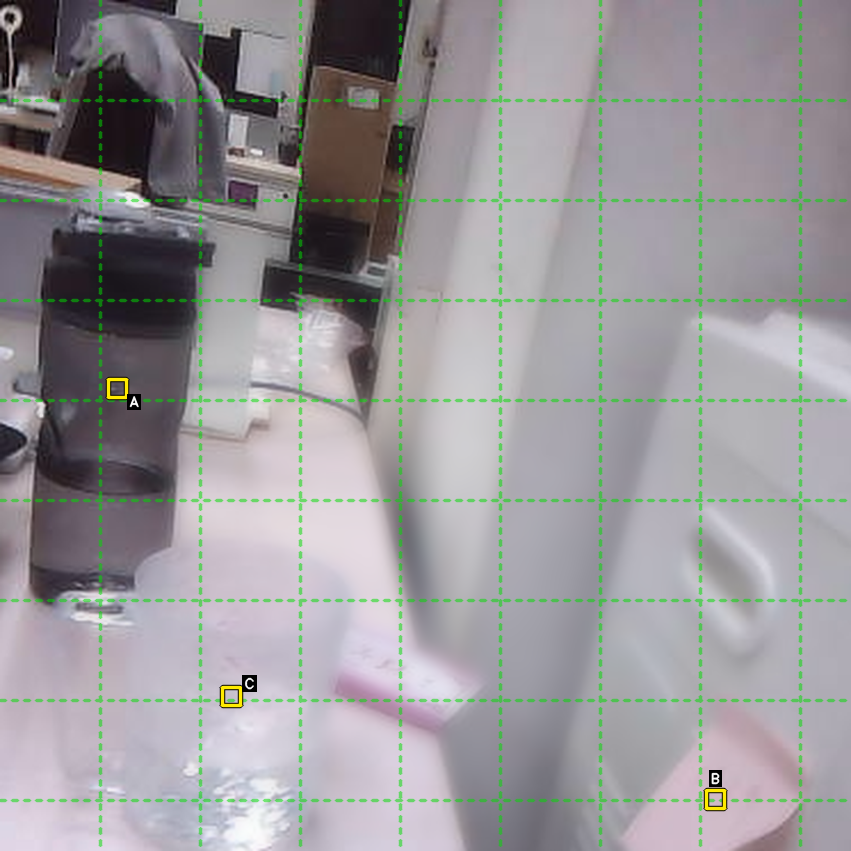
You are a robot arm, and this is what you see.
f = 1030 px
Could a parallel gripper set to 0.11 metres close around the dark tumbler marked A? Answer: yes
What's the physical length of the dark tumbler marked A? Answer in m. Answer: 0.200
